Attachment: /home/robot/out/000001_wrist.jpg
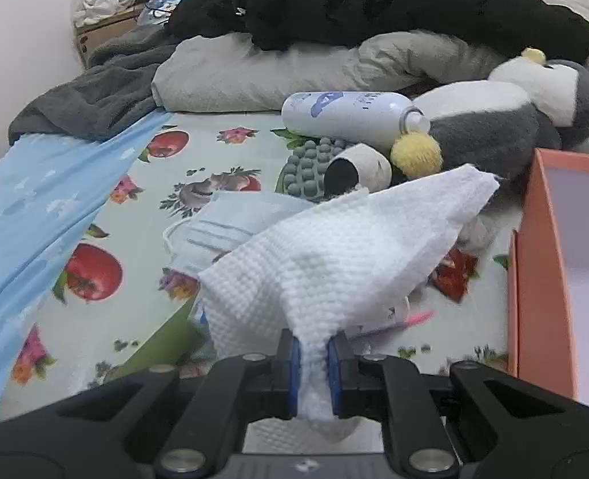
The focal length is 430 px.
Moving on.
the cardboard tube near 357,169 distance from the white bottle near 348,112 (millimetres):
117
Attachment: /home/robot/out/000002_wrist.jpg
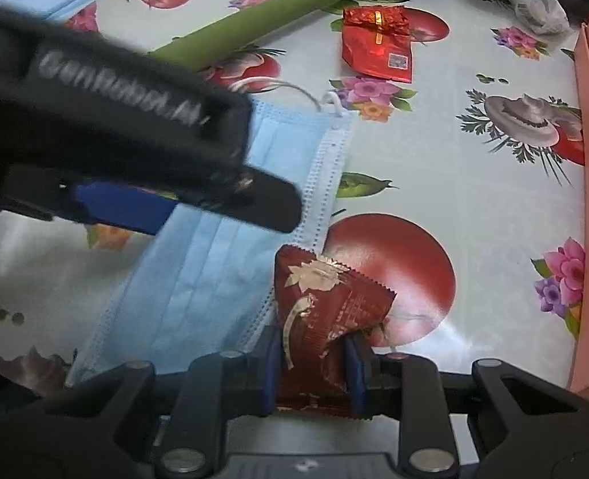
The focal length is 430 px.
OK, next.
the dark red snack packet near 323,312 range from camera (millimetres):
138
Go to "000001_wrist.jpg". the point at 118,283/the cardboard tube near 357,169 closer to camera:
cardboard tube near 357,169
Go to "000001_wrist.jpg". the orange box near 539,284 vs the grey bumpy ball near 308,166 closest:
orange box
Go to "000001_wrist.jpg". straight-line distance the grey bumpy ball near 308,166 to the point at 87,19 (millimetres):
1648
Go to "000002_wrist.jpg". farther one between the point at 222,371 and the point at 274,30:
point at 274,30
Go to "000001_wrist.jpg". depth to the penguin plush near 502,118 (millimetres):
364
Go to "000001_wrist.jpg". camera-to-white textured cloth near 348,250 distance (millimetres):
147
